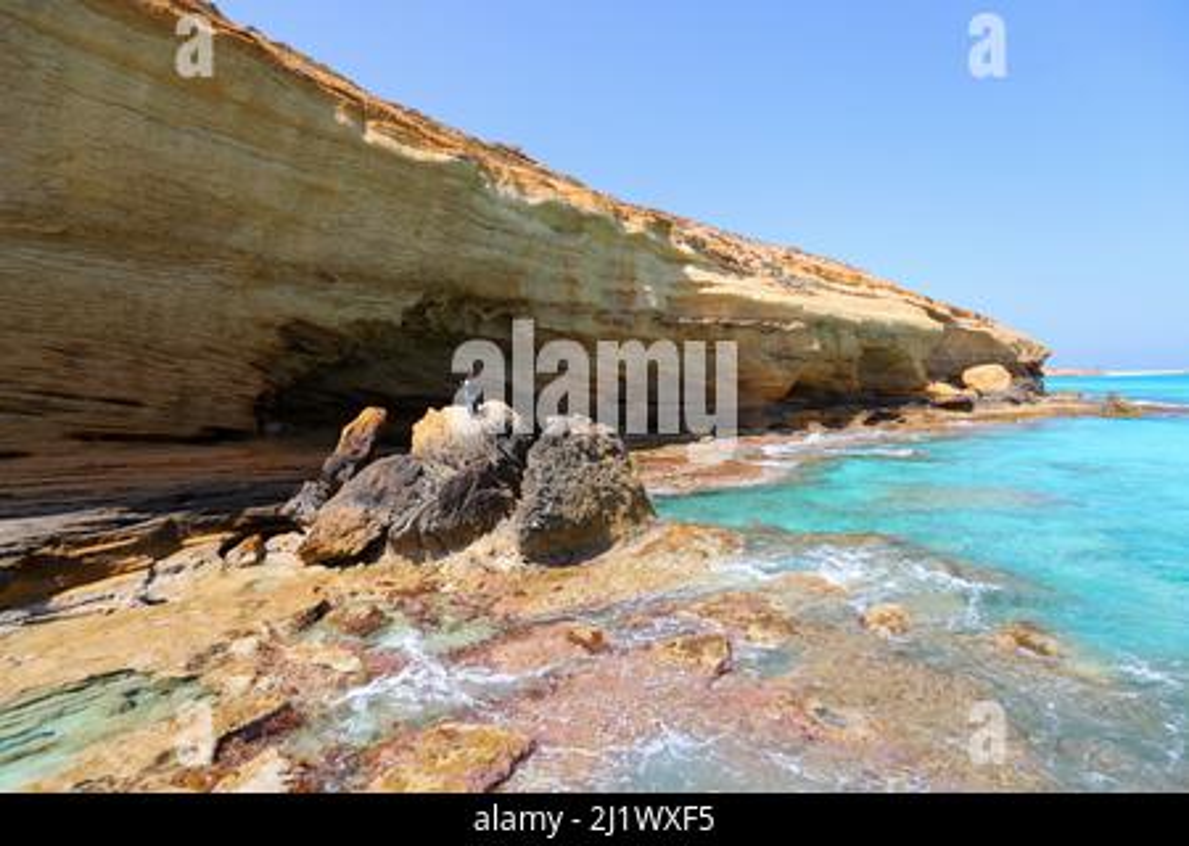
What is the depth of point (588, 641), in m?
6.355
